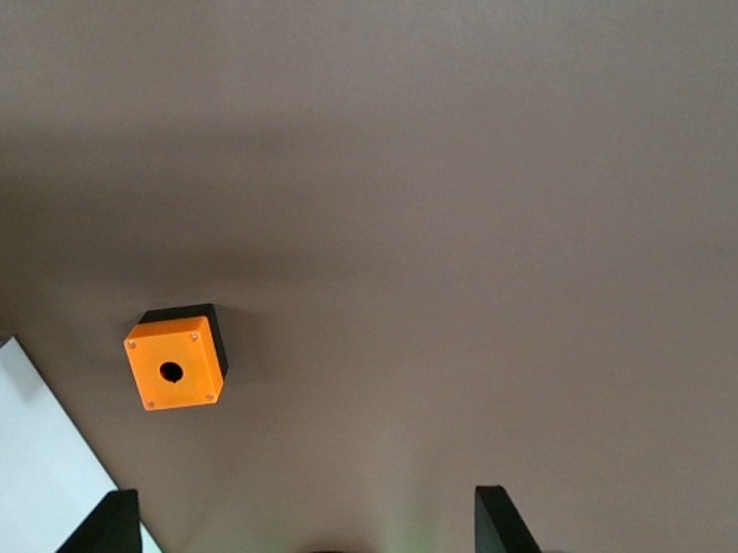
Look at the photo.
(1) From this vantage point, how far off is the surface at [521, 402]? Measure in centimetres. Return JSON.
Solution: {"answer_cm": 62}
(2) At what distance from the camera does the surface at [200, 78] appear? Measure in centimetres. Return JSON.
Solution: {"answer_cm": 49}
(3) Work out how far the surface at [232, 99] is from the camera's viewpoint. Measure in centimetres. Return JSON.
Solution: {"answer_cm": 49}
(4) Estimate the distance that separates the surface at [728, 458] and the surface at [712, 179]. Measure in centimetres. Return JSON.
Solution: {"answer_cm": 33}
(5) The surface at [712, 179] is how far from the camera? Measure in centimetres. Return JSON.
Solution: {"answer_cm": 54}
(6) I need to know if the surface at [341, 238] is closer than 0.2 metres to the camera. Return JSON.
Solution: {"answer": false}
